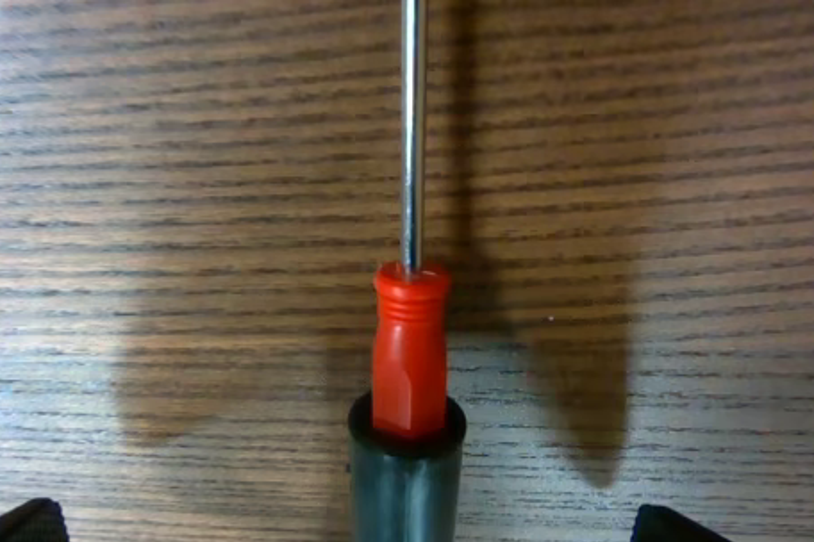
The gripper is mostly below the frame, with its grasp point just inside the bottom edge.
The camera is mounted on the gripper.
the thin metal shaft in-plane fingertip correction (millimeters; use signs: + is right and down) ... (9, -62)
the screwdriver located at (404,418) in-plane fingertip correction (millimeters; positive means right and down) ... (8, -24)
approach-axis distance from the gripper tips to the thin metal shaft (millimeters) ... 7
